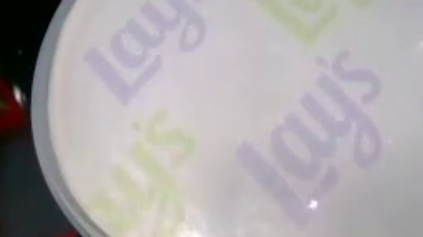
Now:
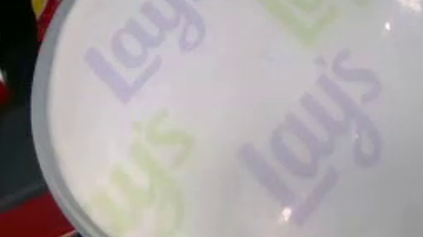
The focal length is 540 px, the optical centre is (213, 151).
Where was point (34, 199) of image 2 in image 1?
out of view
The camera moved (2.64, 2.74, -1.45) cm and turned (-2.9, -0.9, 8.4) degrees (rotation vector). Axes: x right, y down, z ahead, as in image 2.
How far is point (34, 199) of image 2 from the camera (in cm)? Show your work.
Same point in image 1: out of view, so can't triangulate
Depth: about 40.5 cm
